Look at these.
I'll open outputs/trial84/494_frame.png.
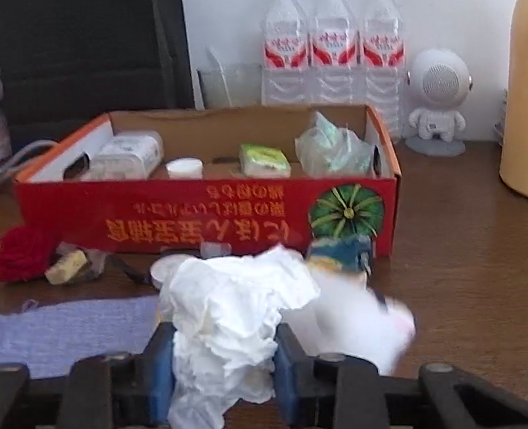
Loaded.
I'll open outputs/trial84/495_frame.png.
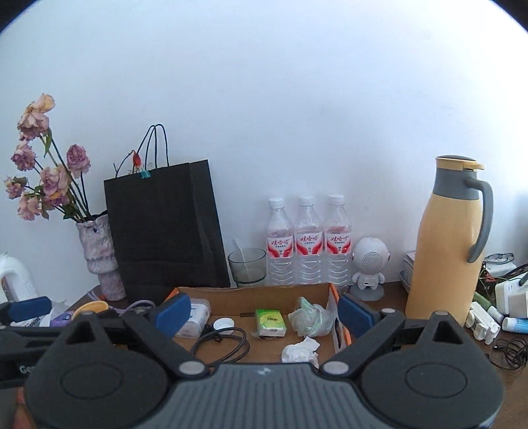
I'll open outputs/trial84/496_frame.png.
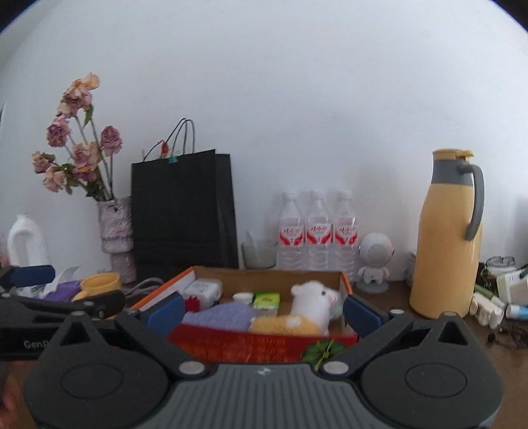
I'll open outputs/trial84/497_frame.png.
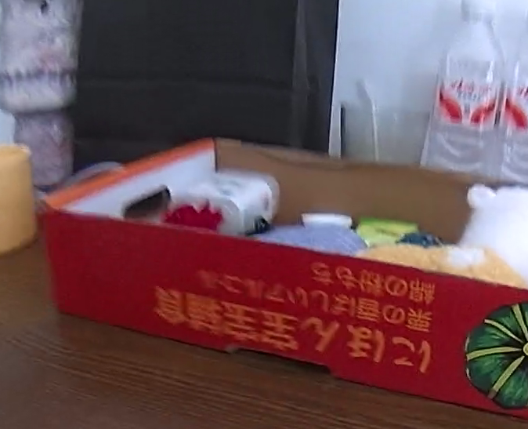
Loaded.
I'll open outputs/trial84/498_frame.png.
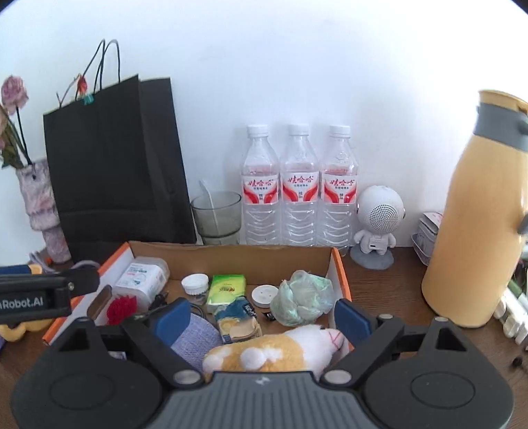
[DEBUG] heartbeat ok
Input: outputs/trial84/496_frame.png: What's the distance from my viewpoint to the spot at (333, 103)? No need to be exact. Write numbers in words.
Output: fifty-three centimetres
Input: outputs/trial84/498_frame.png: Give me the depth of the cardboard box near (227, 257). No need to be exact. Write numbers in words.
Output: thirty-seven centimetres
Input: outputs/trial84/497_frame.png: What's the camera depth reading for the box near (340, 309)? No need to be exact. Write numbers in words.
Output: twenty-eight centimetres
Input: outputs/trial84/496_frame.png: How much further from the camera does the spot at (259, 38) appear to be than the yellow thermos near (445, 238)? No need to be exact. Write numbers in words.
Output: seventeen centimetres
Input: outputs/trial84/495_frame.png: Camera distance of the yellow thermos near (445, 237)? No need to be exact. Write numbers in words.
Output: thirty-two centimetres
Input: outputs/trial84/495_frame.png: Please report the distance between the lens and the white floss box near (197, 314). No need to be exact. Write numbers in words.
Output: forty-six centimetres
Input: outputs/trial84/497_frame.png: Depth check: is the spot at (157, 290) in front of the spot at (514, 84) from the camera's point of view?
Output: yes
